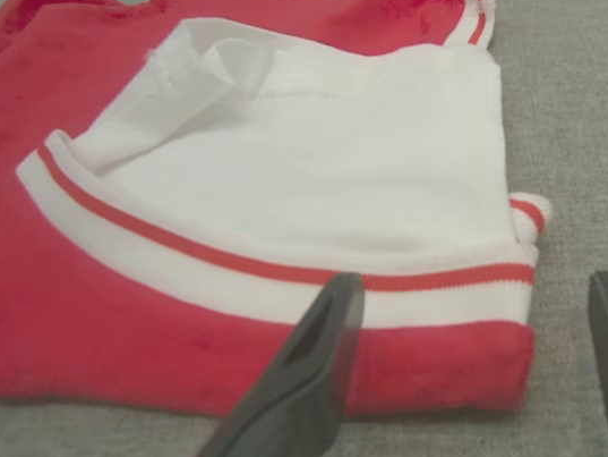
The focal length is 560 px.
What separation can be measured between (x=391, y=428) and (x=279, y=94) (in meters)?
0.12

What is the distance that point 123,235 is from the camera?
0.15 metres

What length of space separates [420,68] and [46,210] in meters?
0.12

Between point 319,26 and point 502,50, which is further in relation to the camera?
point 319,26

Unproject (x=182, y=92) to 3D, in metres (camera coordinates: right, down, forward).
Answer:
(-0.035, -0.041, 0.184)

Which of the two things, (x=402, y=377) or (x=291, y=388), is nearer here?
(x=291, y=388)

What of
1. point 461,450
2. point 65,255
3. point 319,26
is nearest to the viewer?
point 461,450

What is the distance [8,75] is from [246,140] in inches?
5.44

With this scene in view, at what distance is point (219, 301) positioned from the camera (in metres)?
0.13

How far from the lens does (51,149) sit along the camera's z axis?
7.20 inches

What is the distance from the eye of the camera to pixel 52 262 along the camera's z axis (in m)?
0.16

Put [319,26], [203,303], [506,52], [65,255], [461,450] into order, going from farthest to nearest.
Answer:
[319,26]
[506,52]
[65,255]
[203,303]
[461,450]

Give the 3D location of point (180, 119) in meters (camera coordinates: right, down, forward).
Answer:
(-0.036, -0.033, 0.186)

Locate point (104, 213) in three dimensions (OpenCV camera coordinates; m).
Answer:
(-0.049, -0.004, 0.160)

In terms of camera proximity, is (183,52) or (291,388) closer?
(291,388)

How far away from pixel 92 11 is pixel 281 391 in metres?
0.27

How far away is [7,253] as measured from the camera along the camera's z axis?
16.4 centimetres

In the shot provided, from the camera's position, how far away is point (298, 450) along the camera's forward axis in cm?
7.8

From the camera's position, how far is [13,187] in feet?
0.61

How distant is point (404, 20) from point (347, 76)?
0.05 meters

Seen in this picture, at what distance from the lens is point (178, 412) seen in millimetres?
133

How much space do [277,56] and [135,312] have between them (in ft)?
0.34

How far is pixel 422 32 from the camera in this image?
0.22m
